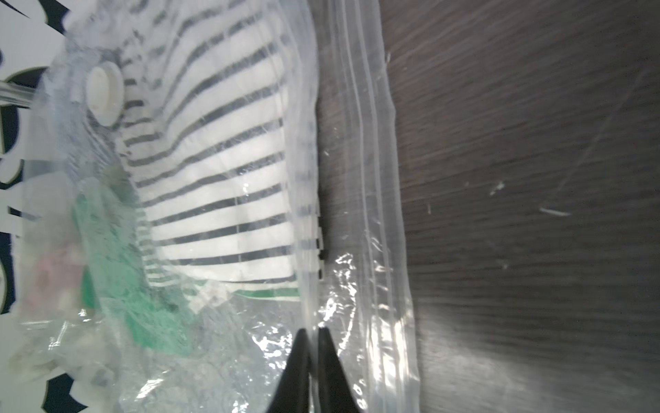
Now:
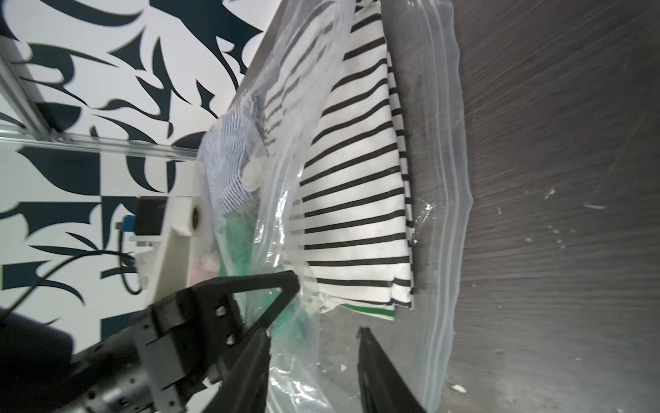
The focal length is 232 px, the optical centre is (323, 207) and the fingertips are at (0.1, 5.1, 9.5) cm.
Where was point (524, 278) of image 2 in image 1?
[450, 304]
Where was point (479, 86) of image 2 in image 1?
[416, 14]
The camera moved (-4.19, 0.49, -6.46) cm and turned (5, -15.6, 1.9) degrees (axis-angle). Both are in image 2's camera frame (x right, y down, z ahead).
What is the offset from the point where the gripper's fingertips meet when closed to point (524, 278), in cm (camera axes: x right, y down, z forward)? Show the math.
In image 1: (450, 304)
Lens distortion: small
With the camera's turn undone = (450, 304) rotated by (-5, 15.6, -1.9) degrees = (564, 349)
Shift in y = 349 - 278 = 71 px
Pixels from centre = 349 - 207 = 142 px
Depth = (focal length * move down - pixels from centre * move ahead) / shift = (232 * 0.49 - 142 * (-6.46)) / 71 = (113.68 - (-917.32)) / 71 = 1031 / 71 = 14.5 cm
Right of the camera ~ 12.7 cm
Down from the camera ~ 4.2 cm
From the fingertips = (right, down, depth) - fingertips = (12.7, 4.2, 14.5) - (0.1, 5.1, 9.5) = (12.6, -0.9, 5.0) cm
Between the fingers? no
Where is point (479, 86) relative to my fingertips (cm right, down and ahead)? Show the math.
In image 1: (416, 14)
Lens distortion: small
With the camera's turn undone = (416, 14) rotated by (-5, 15.6, -1.9) degrees = (483, 16)
Shift in y = 16 - 86 = -70 px
Pixels from centre = 16 - 207 = -191 px
Depth = (focal length * move down - pixels from centre * move ahead) / shift = (232 * 0.49 - (-191) * (-6.46)) / (-70) = (113.68 - 1233.86) / (-70) = -1120.18 / (-70) = 16.0 cm
Right of the camera ~ 10.9 cm
Down from the camera ~ -7.8 cm
From the fingertips = (right, down, depth) - fingertips = (10.9, -7.8, 16.0) - (0.1, 5.1, 9.5) = (10.8, -12.9, 6.5) cm
Between the fingers? no
